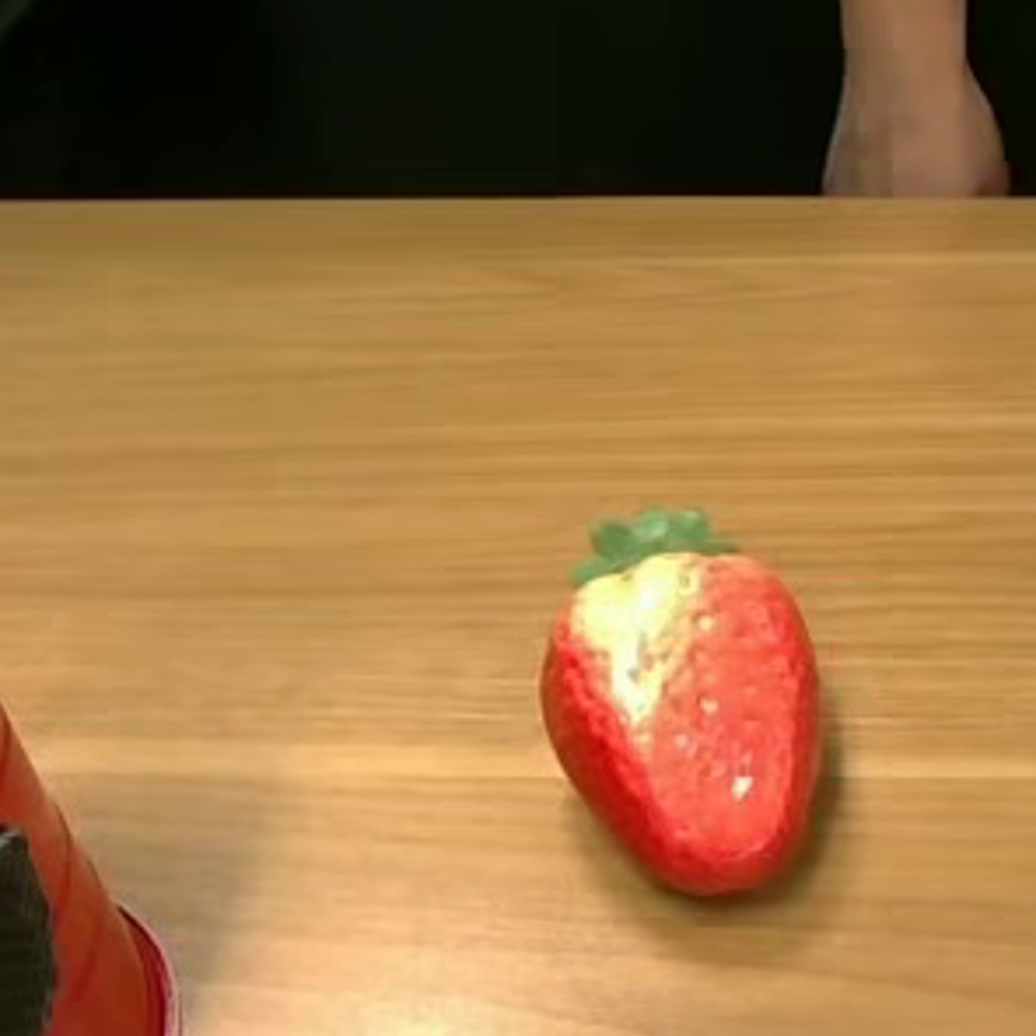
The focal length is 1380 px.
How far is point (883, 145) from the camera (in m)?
0.641
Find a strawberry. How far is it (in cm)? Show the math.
Position in the image: (680, 666)
Edge pixels: (545, 710), (817, 696)
Size in pixels = √((817 - 545)² + (710 - 696)²) = 272 px
Real size ≈ 5.7 cm
Depth = focal length × real size / size in pixels = 1380 × 5.7 / 272 = 28.9 cm
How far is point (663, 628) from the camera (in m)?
0.285
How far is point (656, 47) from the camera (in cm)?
64.0
